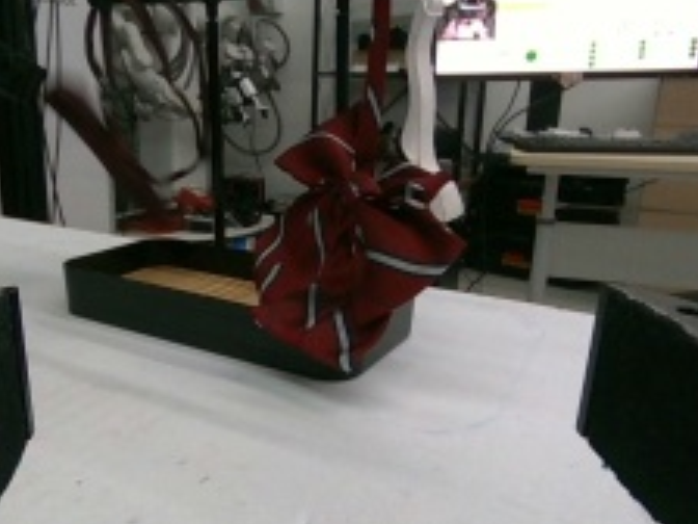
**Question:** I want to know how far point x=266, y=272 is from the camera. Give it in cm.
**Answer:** 38.2 cm

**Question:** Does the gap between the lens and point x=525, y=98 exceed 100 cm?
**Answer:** Yes

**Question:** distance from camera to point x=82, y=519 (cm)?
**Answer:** 20.4 cm

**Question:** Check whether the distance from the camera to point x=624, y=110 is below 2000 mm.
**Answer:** No

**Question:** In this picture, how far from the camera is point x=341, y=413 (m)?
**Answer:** 0.292 m

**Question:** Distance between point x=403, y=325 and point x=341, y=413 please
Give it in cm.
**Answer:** 9.0 cm

